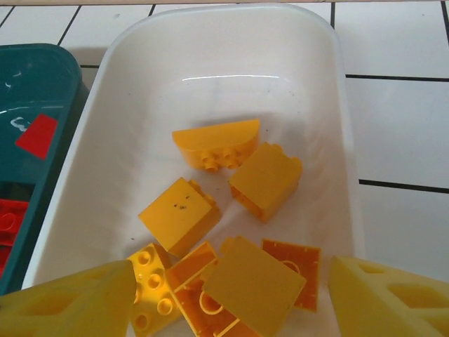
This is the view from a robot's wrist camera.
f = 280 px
If the image were mistakenly rotated a full 360 degrees, which side of centre would the teal tray @ (35,84) land on, left or right?
left
Which half of the frame is the worse place to drop a tool that must not touch the part of the white tray @ (337,106), right or left?
right
